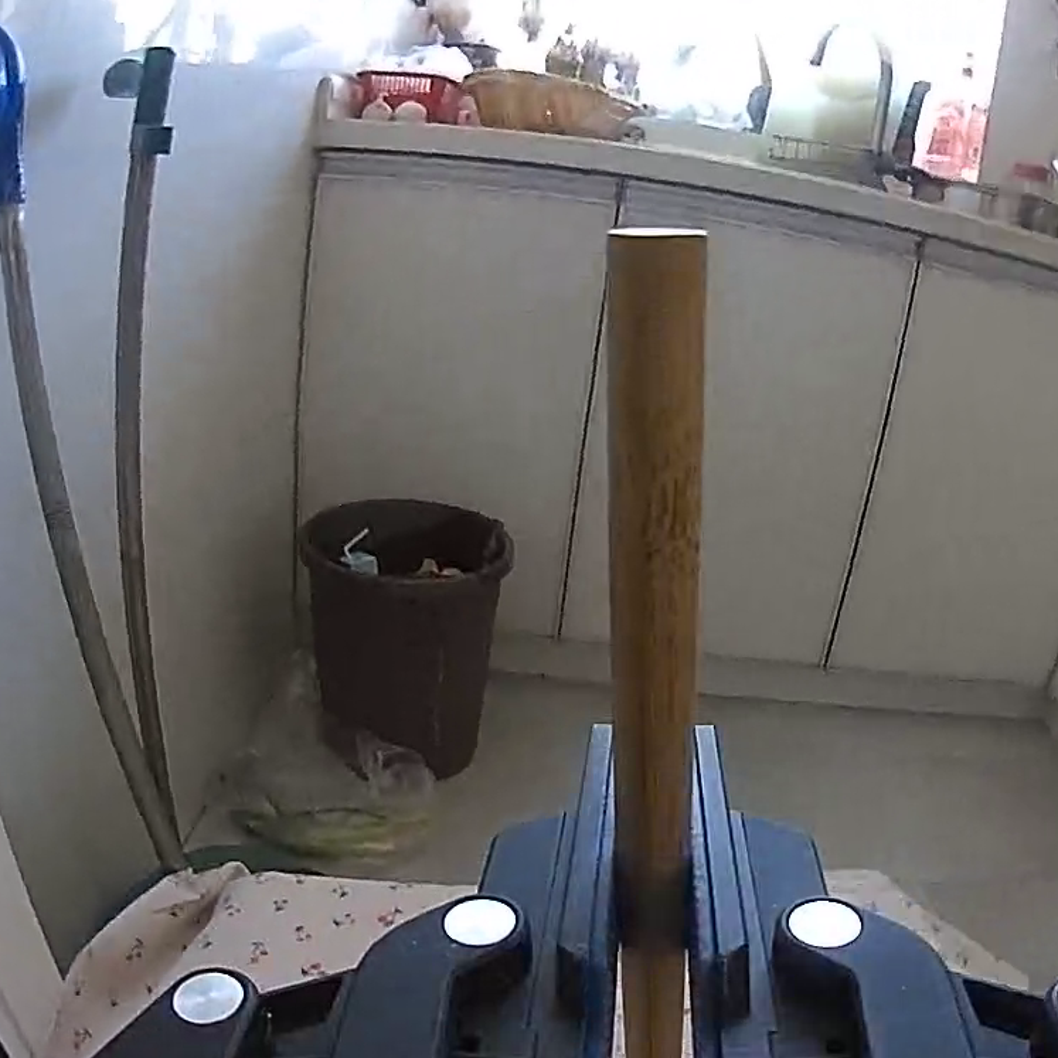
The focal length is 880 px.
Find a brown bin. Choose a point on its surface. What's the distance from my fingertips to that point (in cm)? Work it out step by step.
Where the fingertips would meet: pixel (658, 768), depth ≈ 13.1 cm
Brown bin: pixel (402, 646), depth ≈ 93.9 cm
Forward = object depth - fingertip depth = 93.9 - 13.1 = 80.8 cm
Right of the fingertips ≈ -28.5 cm
Down from the fingertips ≈ 8.3 cm
Total distance = √(forward² + right² + down²) = √(80.8² + (-28.5)² + 8.3²) = 86.1 cm
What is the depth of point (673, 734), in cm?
8.4
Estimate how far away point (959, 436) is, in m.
1.179
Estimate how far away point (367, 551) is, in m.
1.077
